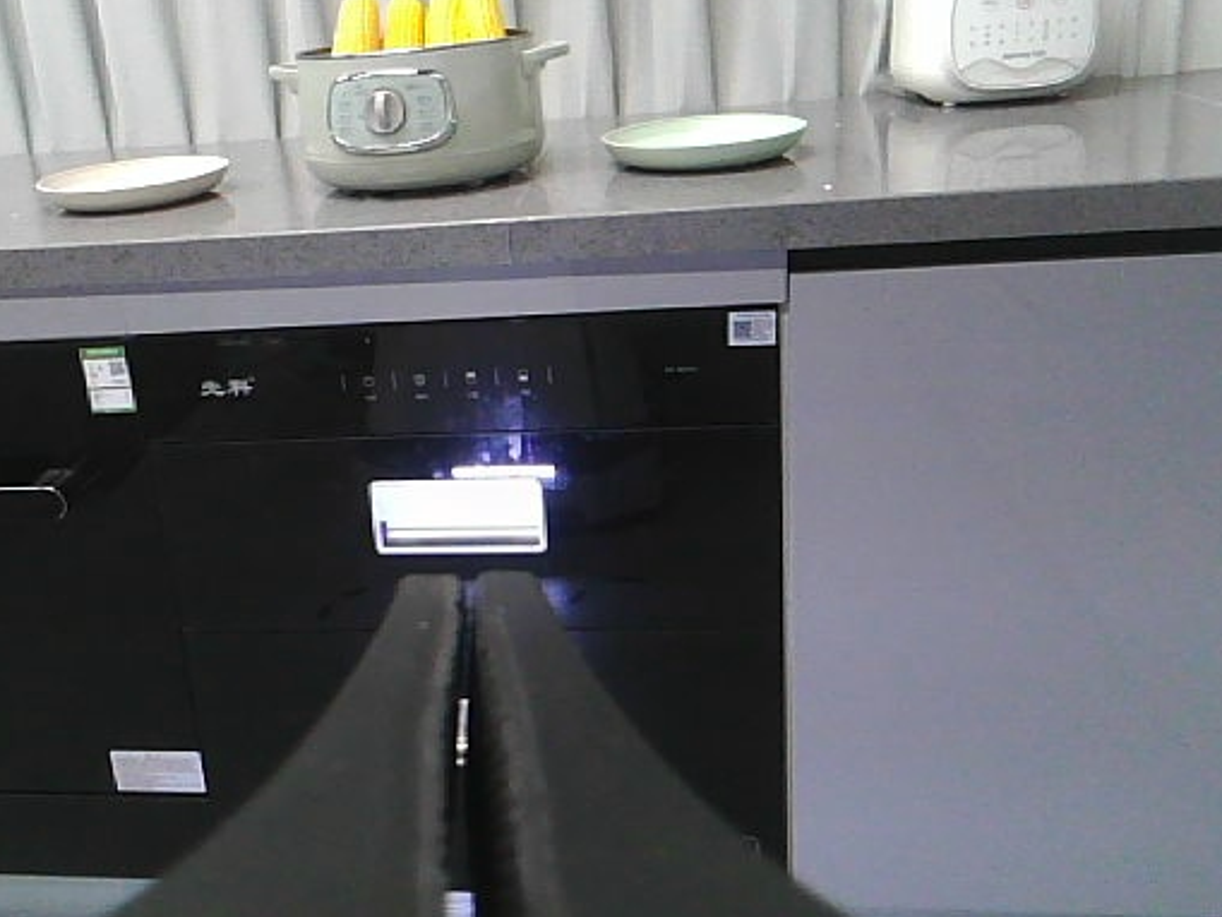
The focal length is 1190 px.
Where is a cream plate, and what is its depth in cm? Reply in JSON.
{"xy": [735, 138], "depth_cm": 120.7}
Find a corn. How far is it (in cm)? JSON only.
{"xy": [404, 13], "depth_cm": 124.7}
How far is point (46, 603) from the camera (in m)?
1.202
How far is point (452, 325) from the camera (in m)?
1.050
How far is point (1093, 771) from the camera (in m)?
1.110
